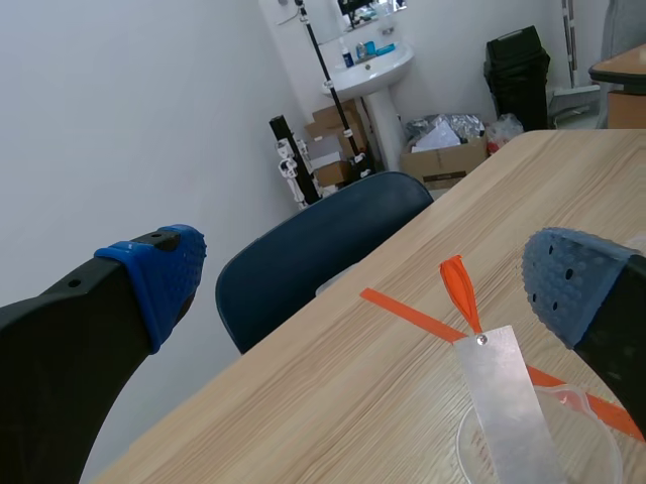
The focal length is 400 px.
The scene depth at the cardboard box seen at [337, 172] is 249.4cm.
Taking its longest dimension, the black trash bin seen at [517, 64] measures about 46.6cm.
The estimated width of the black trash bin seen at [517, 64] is 32.2cm.
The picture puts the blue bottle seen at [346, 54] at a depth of 256.7cm.
